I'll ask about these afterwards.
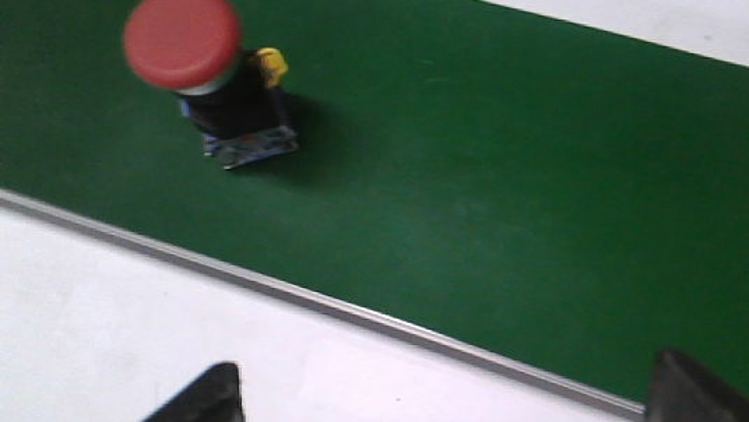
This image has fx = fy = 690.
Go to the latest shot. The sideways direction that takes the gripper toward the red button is left.
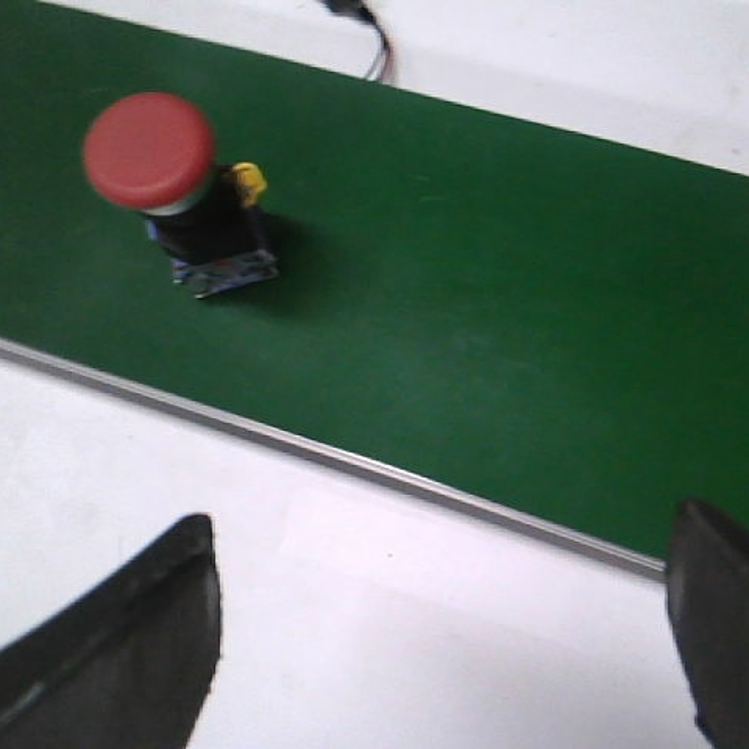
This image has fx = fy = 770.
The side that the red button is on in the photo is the left.
